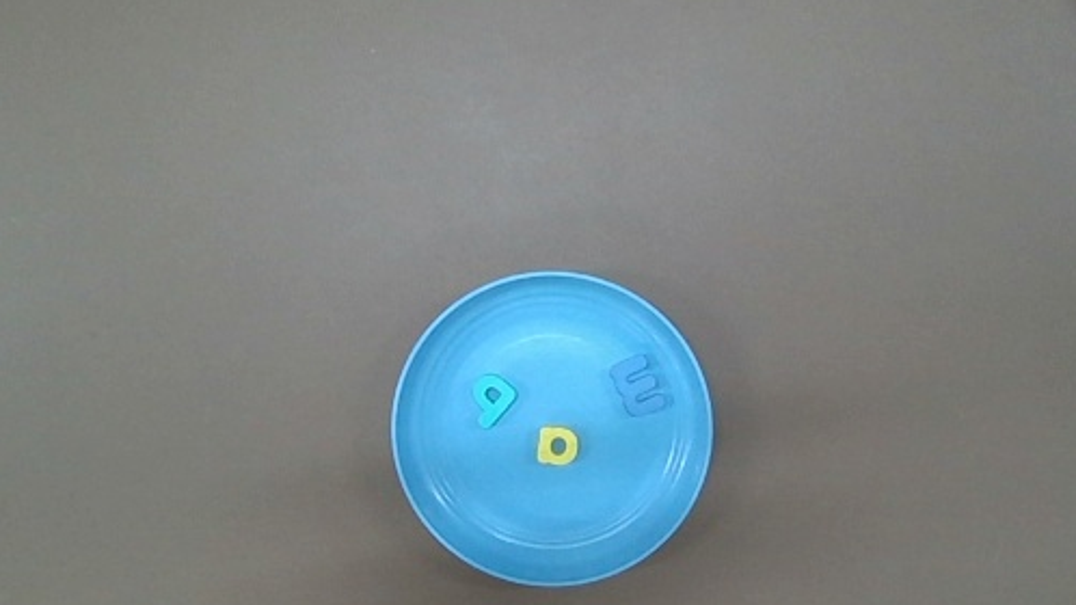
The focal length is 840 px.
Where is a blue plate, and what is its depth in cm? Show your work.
Location: (554, 422)
Edge pixels: (392, 428), (711, 428)
Size in pixels = 711 - 392 = 319 px
Real size ≈ 19.7 cm
Distance from the camera = focal length * real size / size in pixels = 840 * 19.7 / 319 = 51.9 cm
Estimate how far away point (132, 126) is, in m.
0.513
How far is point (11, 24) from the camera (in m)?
0.505
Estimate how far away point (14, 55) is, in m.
0.507
